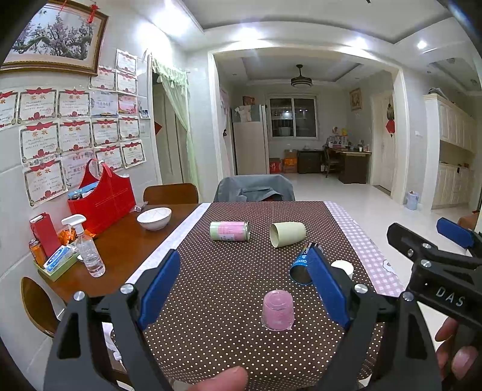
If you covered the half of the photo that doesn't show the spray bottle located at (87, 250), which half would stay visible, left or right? Left
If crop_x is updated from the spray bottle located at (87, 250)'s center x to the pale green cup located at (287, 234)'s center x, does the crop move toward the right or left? Right
